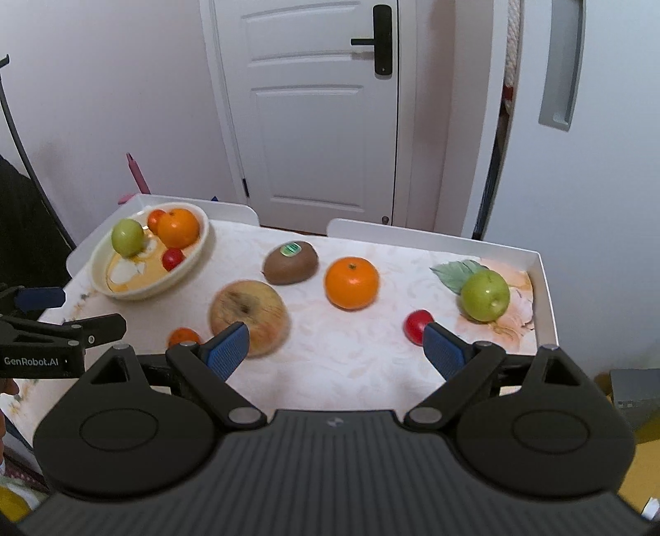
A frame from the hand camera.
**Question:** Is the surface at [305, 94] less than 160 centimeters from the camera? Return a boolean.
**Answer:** true

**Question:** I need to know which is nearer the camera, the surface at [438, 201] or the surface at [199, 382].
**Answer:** surface at [199, 382]

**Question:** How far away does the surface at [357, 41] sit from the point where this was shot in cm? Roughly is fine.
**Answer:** 87

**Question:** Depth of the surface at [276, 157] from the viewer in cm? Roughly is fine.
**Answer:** 134

